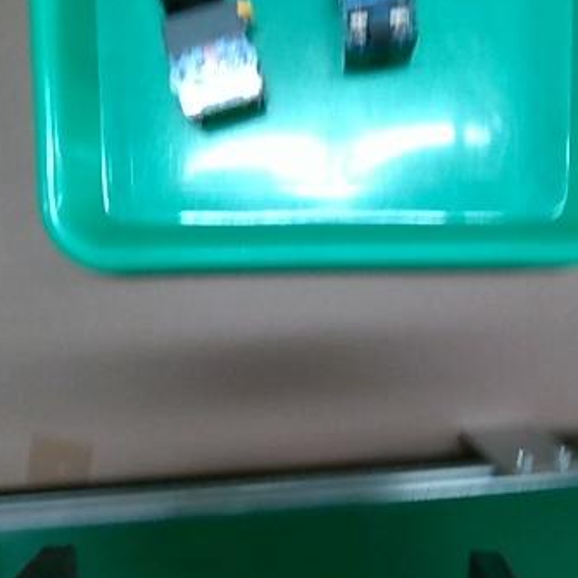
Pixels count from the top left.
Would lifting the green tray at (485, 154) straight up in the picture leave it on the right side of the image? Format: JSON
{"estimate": "yes"}
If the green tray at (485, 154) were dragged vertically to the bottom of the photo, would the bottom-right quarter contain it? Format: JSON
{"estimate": "yes"}
